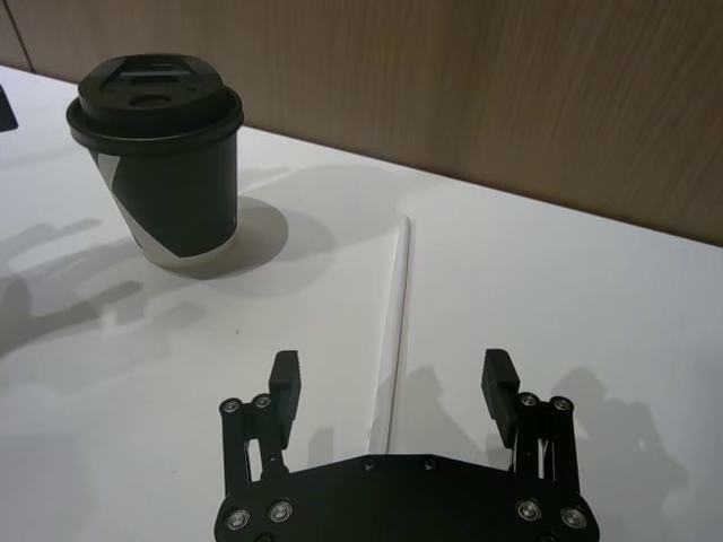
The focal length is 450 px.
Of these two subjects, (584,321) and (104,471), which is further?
(584,321)

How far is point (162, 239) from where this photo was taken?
0.867ft

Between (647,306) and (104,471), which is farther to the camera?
(647,306)

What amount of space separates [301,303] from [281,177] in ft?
0.487

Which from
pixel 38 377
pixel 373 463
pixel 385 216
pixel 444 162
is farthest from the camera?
pixel 444 162

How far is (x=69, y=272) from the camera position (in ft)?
0.900

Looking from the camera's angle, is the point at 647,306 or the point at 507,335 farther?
the point at 647,306

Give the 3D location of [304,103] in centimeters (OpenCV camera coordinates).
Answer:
(-5.4, -15.3, 40.3)

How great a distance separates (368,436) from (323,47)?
0.305 meters

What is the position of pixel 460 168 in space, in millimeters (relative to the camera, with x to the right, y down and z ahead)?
(84, -89, 387)

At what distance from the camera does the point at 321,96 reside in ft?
1.289

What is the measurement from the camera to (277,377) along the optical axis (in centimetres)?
15.5

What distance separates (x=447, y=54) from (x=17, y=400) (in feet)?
1.125

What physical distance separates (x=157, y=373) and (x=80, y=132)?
0.415 feet

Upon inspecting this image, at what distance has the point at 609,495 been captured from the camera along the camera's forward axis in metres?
0.204

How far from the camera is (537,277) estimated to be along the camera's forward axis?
31.2cm

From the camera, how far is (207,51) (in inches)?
15.96

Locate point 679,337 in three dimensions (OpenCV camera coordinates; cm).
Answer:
(20.4, 4.3, 28.4)

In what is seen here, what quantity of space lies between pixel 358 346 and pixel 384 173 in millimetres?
193

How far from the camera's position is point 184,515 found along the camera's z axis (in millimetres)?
182

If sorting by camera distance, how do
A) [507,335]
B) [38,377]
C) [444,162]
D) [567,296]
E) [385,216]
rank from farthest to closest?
[444,162] > [385,216] > [567,296] > [507,335] > [38,377]

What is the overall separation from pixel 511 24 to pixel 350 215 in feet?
0.571

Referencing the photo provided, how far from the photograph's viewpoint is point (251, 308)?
0.873 feet
